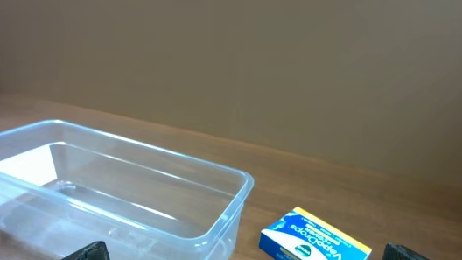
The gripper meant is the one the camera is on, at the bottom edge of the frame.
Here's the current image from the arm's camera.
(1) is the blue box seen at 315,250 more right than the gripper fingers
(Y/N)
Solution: Y
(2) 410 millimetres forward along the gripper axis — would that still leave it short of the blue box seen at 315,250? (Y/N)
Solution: N
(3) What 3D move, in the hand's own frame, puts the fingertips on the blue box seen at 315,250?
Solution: 71 millimetres right, 170 millimetres down, 183 millimetres forward
